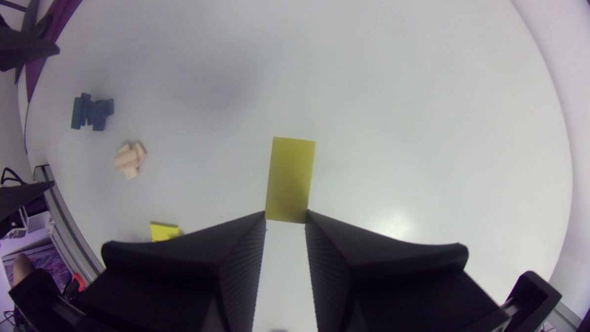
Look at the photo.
Q: What distance separates the point at column 306, row 325 from the camera?
A: 36.2 centimetres
B: 76.0 centimetres
C: 25.0 centimetres
D: 52.4 centimetres
A: C: 25.0 centimetres
Q: How far does the camera sit from the point at column 200, row 79?
A: 21.4 centimetres
B: 30.4 centimetres
A: A: 21.4 centimetres
Q: Between the point at column 127, row 232 and the point at column 381, row 19, which is nearer the lens?
A: the point at column 127, row 232
B: the point at column 381, row 19
A: B: the point at column 381, row 19
Q: depth check: the point at column 130, row 84 vs the point at column 299, row 191, which is farther
A: the point at column 130, row 84
B: the point at column 299, row 191
A: A: the point at column 130, row 84
Q: depth from camera for the point at column 121, row 143
A: 45.0 centimetres
B: 180.9 centimetres
C: 90.3 centimetres
D: 22.5 centimetres
A: D: 22.5 centimetres
Q: What is the distance between the point at column 306, row 325 and the point at column 299, row 191, measured point to point?
A: 105.7 centimetres
B: 23.8 centimetres
C: 11.3 centimetres
D: 50.1 centimetres
A: B: 23.8 centimetres
